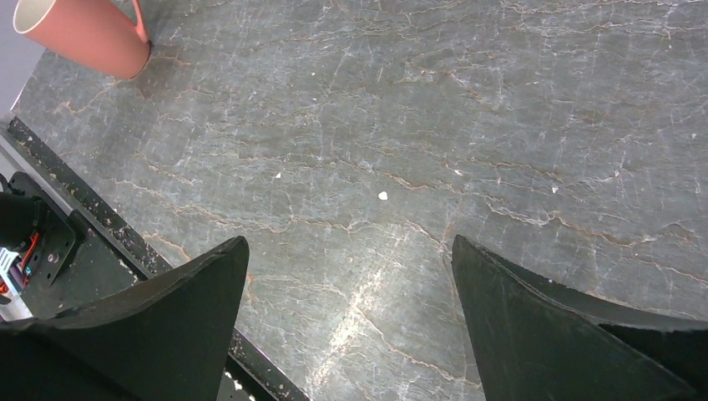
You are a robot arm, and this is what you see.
can u tell if the pink mug is left or right of gripper
Answer: Easy: left.
How far must I push the gripper forward so the fingertips line up with the pink mug?
Answer: Looks like 28.7 cm.
